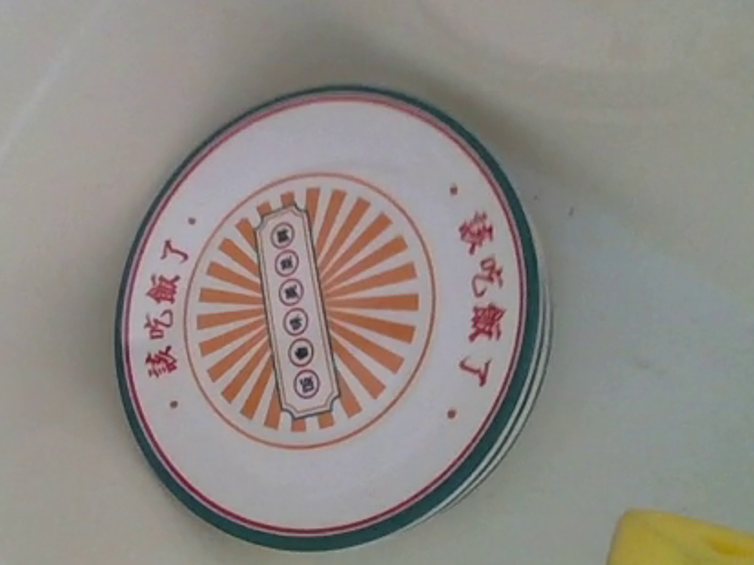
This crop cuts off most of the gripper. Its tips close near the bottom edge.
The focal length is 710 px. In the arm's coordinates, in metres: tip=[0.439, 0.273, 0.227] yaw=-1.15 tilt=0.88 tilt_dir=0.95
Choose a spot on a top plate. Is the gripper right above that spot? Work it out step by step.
Top plate: pixel (330, 308)
Going straight down, the gripper lands at: (577, 500)
Offset right in the picture ≈ -0.077 m
Offset up in the picture ≈ 0.074 m
Picture right, in the arm's axes = (cos(yaw), sin(yaw)) = (cos(-1.15), sin(-1.15)) = (0.408, -0.913)
Picture up, in the arm's axes = (-sin(yaw), cos(yaw)) = (0.913, 0.408)
Move = offset right * picture right + offset up * picture up = -0.077 * (0.408, -0.913) + 0.074 * (0.913, 0.408) = (0.036, 0.100) m
New position = tip + move = (0.439, 0.273) + (0.036, 0.100) = (0.475, 0.373) m
Length of the move = sqrt(0.036^2 + 0.100^2) = 0.106 m
Lined up (within 0.02 m)? 0.106 >= 0.02, so no
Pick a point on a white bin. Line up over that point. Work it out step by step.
White bin: pixel (632, 22)
Going straight down, the gripper lands at: (577, 500)
Offset right in the picture ≈ 0.048 m
Offset up in the picture ≈ 0.096 m
Picture right, in the arm's axes = (cos(yaw), sin(yaw)) = (cos(-1.15), sin(-1.15)) = (0.408, -0.913)
Picture up, in the arm's axes = (-sin(yaw), cos(yaw)) = (0.913, 0.408)
Move = offset right * picture right + offset up * picture up = 0.048 * (0.408, -0.913) + 0.096 * (0.913, 0.408) = (0.107, -0.005) m
New position = tip + move = (0.439, 0.273) + (0.107, -0.005) = (0.546, 0.268) m
Length of the move = sqrt(0.107^2 + (-0.005)^2) = 0.107 m
Lined up before moving (within 0.02 m)? 0.107 >= 0.02, so no
